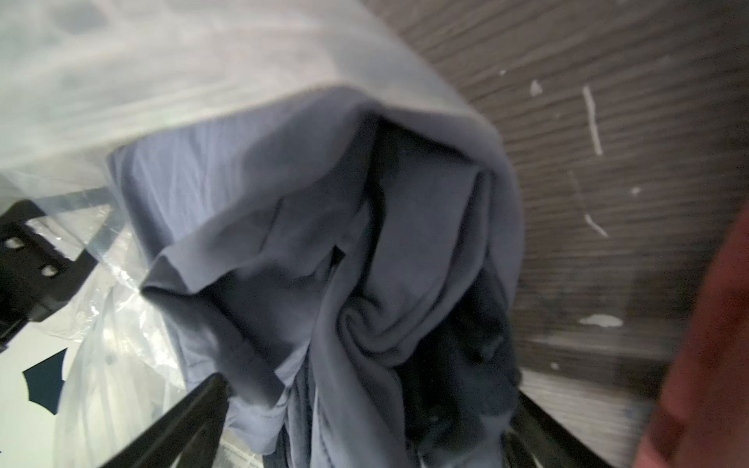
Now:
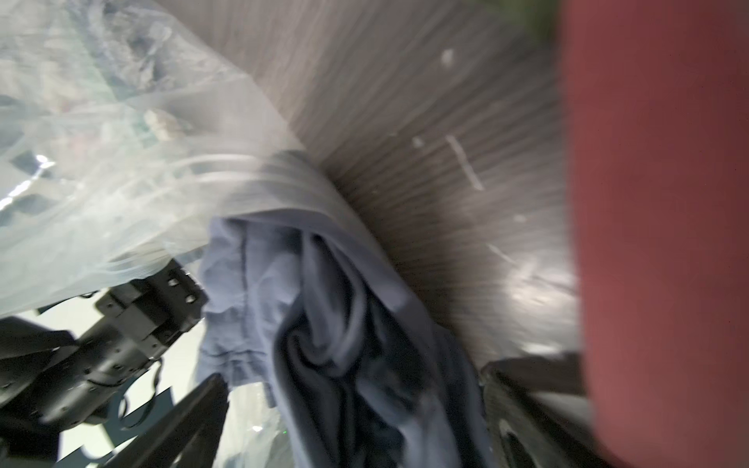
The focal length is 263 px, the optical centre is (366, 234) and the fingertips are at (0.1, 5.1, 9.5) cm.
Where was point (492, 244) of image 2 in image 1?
[589, 215]
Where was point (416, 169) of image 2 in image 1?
[518, 120]
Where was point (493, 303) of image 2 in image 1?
[561, 276]
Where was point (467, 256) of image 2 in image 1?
[551, 226]
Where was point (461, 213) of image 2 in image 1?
[563, 179]
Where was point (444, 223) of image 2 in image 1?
[535, 188]
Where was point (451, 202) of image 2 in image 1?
[554, 165]
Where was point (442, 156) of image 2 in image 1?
[564, 110]
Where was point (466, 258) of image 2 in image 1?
[548, 228]
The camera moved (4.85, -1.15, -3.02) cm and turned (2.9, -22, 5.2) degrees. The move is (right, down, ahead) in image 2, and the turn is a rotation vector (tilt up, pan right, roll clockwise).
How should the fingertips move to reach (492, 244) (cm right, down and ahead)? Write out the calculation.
In image 1: (589, 215)
Lens distortion: small
With the camera's turn undone = (589, 215) rotated by (-2.9, 22, -5.2) degrees = (859, 182)
Parallax in x = 859 - 492 = 367 px
Pixels from centre = 859 - 366 = 493 px
Depth = (focal length · move right - pixels from centre · move ahead) / parallax = (263 · 4.85 - 493 · (-3.02)) / 367 = (1275.55 - (-1488.86)) / 367 = 2764.41 / 367 = 7.5 cm
Right of the camera = (x - centre x) · depth / focal length = (492 - 366) · 7.5 / 263 = 3.6 cm
Down from the camera = (y - centre y) · depth / focal length = (244 - 234) · 7.5 / 263 = 0.3 cm
Offset = (right, down, depth) - fingertips = (3.6, 0.3, 7.5) - (0.1, 5.1, 9.5) = (3.5, -4.8, -2.0) cm
Between the fingers? no
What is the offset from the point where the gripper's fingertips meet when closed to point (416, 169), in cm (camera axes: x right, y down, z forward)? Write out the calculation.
In image 1: (518, 120)
Lens distortion: small
With the camera's turn undone = (518, 120) rotated by (-2.9, 22, -5.2) degrees = (677, 72)
Parallax in x = 677 - 416 = 261 px
Pixels from centre = 677 - 366 = 311 px
Depth = (focal length · move right - pixels from centre · move ahead) / parallax = (263 · 4.85 - 311 · (-3.02)) / 261 = (1275.55 - (-939.22)) / 261 = 2214.77 / 261 = 8.5 cm
Right of the camera = (x - centre x) · depth / focal length = (416 - 366) · 8.5 / 263 = 1.6 cm
Down from the camera = (y - centre y) · depth / focal length = (169 - 234) · 8.5 / 263 = -2.1 cm
Offset = (right, down, depth) - fingertips = (1.6, -2.1, 8.5) - (0.1, 5.1, 9.5) = (1.5, -7.2, -1.0) cm
Between the fingers? no
